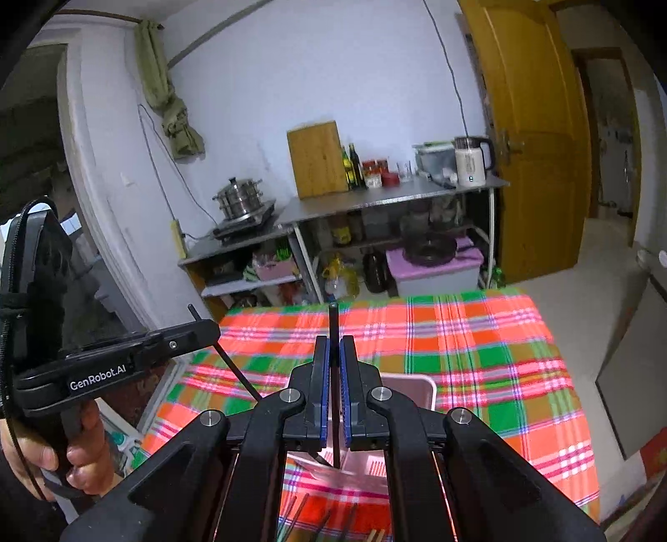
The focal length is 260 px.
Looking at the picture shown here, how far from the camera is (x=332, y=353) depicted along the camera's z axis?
11.2 centimetres

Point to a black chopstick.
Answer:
[238, 370]

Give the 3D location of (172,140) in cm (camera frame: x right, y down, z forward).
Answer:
(-104.8, -91.8, 126.8)

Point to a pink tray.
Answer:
(413,394)

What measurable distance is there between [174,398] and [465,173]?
1.37 meters

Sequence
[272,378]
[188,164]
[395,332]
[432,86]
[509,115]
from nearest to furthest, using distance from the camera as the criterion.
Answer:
1. [272,378]
2. [395,332]
3. [509,115]
4. [432,86]
5. [188,164]

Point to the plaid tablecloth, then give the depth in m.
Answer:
(478, 355), 0.351 m

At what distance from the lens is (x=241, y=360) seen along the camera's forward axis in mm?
487

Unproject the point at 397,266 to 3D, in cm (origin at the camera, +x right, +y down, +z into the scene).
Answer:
(36.6, -7.6, 138.4)

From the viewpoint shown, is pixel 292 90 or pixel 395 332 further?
pixel 292 90

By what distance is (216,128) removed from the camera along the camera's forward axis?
1.36 m

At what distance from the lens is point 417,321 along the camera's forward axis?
477mm

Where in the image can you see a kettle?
[472,160]

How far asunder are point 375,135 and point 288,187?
645mm

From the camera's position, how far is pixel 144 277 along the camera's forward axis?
1.08 meters

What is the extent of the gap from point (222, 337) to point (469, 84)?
184.7cm

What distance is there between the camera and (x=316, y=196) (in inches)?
59.72

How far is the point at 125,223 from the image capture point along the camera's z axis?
953mm

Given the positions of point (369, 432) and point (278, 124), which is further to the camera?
point (278, 124)

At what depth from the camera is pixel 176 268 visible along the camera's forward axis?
1.30 metres

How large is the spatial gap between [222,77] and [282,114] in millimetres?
524
